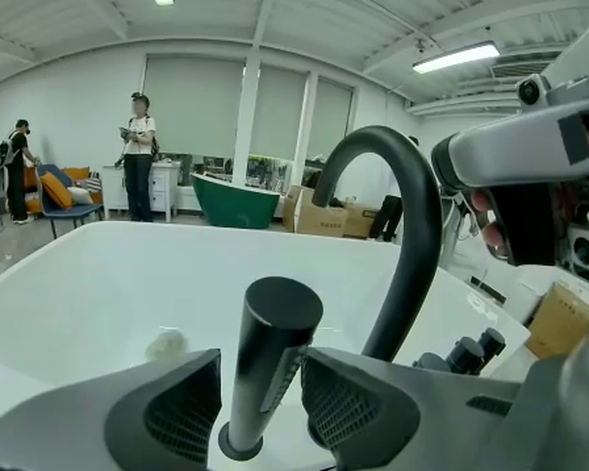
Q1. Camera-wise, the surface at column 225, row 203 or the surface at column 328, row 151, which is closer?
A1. That would be the surface at column 225, row 203.

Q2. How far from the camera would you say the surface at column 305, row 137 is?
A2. 10.0 feet.

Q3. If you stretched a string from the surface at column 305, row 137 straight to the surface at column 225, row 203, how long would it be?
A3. Best guess: 5.6 feet.

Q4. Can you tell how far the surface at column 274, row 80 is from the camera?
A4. Looks like 8.8 feet.

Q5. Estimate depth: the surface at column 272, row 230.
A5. It's 9.0 feet away.

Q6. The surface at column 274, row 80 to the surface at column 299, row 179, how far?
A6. Estimated: 5.3 feet.

